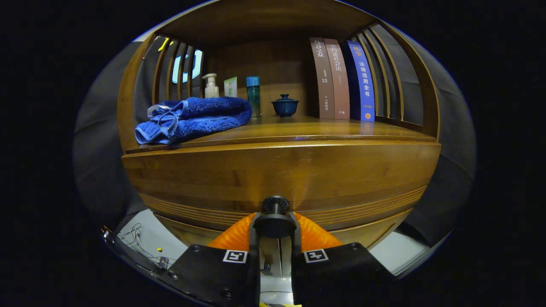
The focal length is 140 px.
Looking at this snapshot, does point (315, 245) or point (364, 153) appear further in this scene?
point (364, 153)

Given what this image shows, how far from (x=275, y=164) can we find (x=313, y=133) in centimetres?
4.9

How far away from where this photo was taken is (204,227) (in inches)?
5.97

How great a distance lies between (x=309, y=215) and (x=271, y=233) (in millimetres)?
53

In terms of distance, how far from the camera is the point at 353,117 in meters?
0.289

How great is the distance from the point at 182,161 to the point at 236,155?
0.203 feet

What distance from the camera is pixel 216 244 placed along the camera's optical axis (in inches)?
3.01

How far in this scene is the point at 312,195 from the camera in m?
0.128

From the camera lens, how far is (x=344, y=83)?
0.241m

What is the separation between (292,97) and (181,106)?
359mm

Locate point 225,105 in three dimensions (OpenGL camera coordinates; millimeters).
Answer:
(-81, 98, -196)

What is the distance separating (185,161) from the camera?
0.392ft

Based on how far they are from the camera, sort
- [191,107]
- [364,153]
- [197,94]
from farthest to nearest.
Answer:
[197,94] > [191,107] > [364,153]

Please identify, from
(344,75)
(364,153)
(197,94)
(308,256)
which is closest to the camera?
(308,256)

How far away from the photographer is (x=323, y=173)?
0.119 meters

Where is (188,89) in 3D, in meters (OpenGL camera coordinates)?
(-0.270, 0.246, -0.314)

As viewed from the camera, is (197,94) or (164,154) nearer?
(164,154)

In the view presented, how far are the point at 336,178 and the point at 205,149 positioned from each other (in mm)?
126

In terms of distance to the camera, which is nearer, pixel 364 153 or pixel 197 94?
pixel 364 153

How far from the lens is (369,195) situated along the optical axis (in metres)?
0.126

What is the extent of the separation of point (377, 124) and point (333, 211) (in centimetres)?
20.1

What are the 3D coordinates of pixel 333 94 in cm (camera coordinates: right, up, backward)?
(12.7, 16.5, -26.0)

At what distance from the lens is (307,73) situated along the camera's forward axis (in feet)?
1.223
